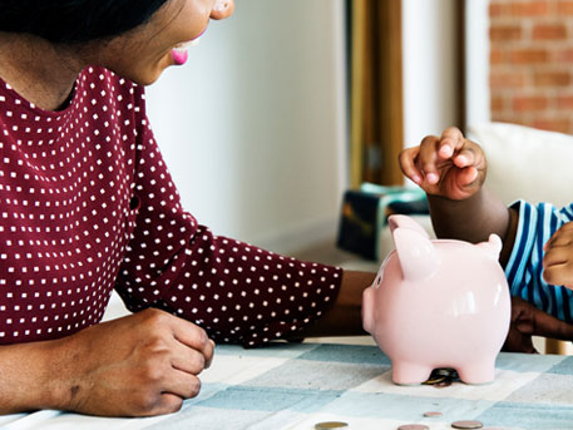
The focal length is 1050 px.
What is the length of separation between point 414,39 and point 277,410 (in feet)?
13.6

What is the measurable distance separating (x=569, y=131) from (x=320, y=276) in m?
3.68

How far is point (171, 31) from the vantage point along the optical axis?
1.03 meters

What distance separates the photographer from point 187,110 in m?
3.54

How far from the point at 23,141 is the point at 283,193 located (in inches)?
138

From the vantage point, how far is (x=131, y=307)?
1259 millimetres

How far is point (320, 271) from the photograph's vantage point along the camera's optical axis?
1.20 meters

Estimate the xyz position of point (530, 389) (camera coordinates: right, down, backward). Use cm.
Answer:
(22, 15, -92)

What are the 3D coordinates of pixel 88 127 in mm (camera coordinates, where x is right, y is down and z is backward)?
(-208, -92, -1117)

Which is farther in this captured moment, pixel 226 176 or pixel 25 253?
pixel 226 176

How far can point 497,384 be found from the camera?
0.94 m

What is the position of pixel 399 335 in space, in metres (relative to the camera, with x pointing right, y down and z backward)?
(0.10, 0.11, -0.94)

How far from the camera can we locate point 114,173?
1133 mm

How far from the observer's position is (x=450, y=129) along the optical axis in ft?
3.85

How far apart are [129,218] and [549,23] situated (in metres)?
3.73

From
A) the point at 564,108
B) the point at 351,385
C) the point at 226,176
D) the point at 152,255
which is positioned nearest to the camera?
the point at 351,385

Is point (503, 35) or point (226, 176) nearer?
point (226, 176)

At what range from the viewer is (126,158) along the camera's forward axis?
3.92 ft

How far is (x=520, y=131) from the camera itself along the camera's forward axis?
1938mm

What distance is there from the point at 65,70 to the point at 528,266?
2.05 ft

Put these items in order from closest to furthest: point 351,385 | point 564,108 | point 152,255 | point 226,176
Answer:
point 351,385, point 152,255, point 226,176, point 564,108

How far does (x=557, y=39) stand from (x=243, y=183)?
159 centimetres
